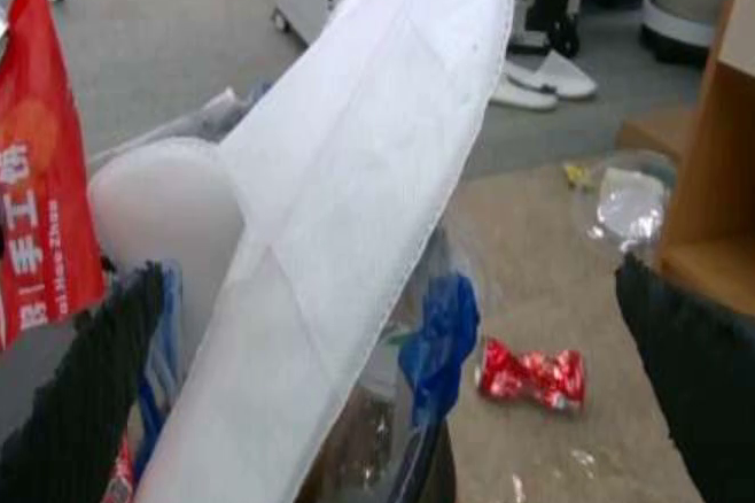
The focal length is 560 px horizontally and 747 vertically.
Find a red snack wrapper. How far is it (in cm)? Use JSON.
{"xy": [549, 379], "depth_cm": 68.7}
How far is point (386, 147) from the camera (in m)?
0.207
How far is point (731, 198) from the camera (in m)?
0.800
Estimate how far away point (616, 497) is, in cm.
62.1
